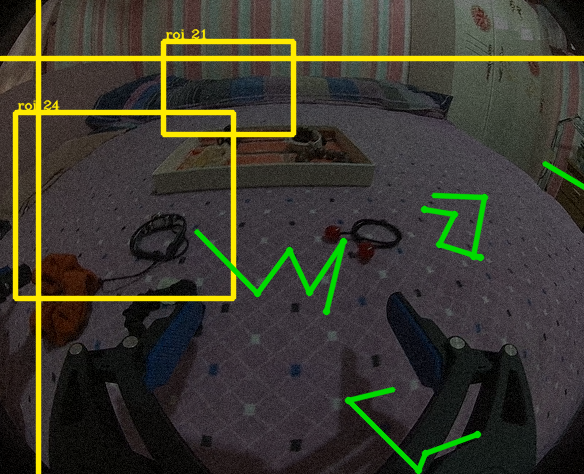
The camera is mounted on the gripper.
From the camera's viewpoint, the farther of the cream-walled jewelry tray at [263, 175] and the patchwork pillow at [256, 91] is the patchwork pillow.
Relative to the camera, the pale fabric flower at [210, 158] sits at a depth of 14in.
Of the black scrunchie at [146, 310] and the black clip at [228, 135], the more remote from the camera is the black clip.
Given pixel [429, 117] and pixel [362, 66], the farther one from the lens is pixel [362, 66].
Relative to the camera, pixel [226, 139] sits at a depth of 17in.
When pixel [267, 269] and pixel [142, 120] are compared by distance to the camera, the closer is pixel [267, 269].
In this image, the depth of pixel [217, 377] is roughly 5in.
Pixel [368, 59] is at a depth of 51in.
